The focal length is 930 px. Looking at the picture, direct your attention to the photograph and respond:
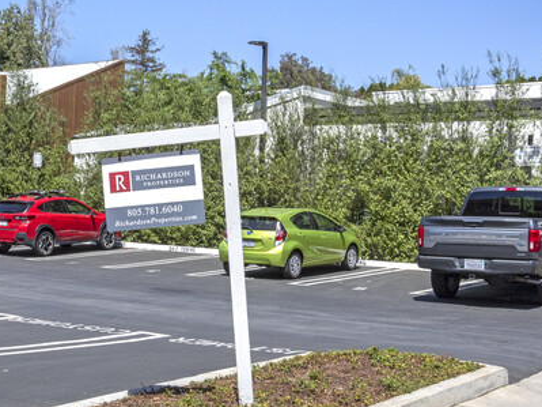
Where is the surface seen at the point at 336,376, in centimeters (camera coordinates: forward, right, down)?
(861, 55, 152)

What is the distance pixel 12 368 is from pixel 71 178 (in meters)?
24.0

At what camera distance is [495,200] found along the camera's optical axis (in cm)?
1824

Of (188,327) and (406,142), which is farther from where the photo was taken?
(406,142)

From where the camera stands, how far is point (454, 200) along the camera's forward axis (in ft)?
81.0

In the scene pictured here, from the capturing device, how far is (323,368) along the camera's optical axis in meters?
8.92

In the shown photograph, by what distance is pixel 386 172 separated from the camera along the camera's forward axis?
25.9 m

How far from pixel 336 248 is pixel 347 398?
51.4 feet

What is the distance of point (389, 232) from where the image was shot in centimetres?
2574

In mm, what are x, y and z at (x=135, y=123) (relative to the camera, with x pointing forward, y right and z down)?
(32337, -4716, -2801)

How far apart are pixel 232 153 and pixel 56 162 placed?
27.6 meters

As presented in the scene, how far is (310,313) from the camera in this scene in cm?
1563

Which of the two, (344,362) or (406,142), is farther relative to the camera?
(406,142)

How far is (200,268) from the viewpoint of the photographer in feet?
77.3

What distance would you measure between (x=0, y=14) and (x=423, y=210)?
5374cm

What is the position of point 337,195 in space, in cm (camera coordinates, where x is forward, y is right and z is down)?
(2651, 175, -24)

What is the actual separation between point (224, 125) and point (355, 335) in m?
6.80

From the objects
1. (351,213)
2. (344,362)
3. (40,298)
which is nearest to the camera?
(344,362)

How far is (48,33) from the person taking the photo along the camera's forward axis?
70292 millimetres

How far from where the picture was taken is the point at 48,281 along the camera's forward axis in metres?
19.5

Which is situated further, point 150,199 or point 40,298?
point 40,298

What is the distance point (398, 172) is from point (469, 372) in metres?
16.4

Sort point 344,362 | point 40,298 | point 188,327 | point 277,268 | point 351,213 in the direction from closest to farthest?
1. point 344,362
2. point 188,327
3. point 40,298
4. point 277,268
5. point 351,213
